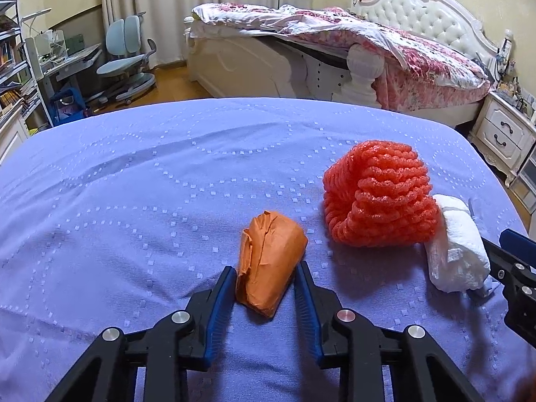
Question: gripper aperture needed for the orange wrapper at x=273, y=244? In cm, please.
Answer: 2.8 cm

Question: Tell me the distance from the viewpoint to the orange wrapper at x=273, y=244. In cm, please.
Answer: 11.8 cm

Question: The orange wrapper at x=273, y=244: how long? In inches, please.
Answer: 2.0 in

